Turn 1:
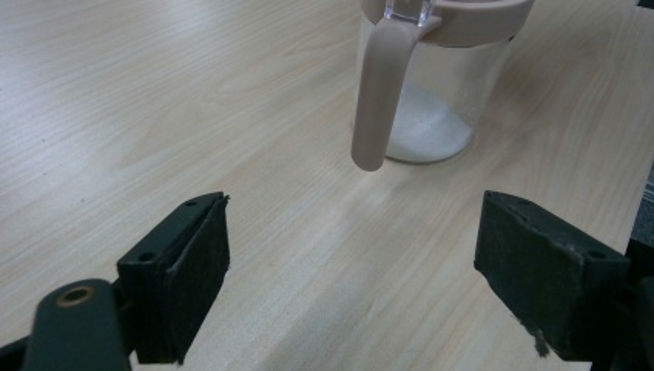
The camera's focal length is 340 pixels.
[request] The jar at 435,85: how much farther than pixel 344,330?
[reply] ~0.8 inches
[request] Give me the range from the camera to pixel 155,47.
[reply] ~11.3 inches
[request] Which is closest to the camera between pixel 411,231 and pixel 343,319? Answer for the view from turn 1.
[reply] pixel 343,319
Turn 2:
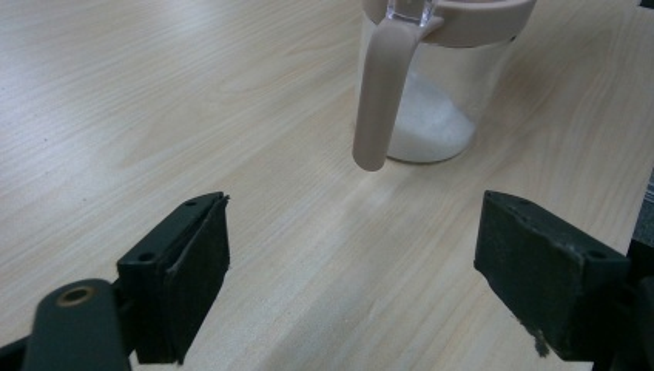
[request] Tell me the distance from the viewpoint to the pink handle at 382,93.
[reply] ~5.4 inches
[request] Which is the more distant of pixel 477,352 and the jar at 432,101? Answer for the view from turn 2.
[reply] the jar at 432,101
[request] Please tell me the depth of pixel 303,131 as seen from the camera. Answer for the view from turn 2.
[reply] ~8.8 inches
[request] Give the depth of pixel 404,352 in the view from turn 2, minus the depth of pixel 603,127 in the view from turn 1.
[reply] -3.8 inches
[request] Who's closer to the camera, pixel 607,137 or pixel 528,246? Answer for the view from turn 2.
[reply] pixel 528,246
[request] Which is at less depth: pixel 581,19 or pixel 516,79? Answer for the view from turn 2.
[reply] pixel 516,79
